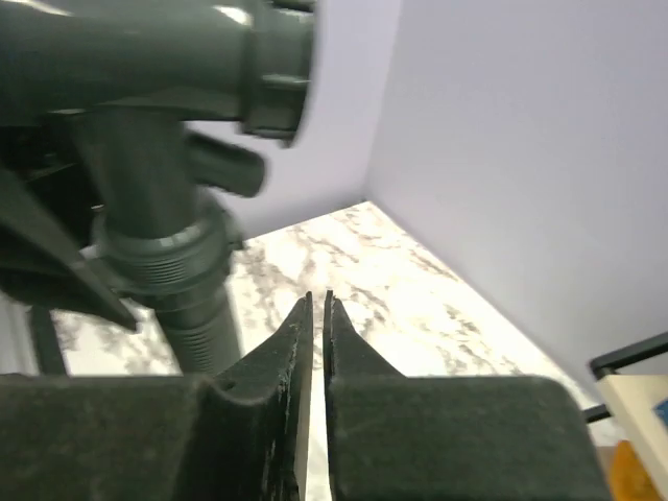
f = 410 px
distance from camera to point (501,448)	3.0cm
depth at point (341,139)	89.9cm
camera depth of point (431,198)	88.5cm
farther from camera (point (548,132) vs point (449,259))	point (449,259)
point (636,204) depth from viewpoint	57.6cm
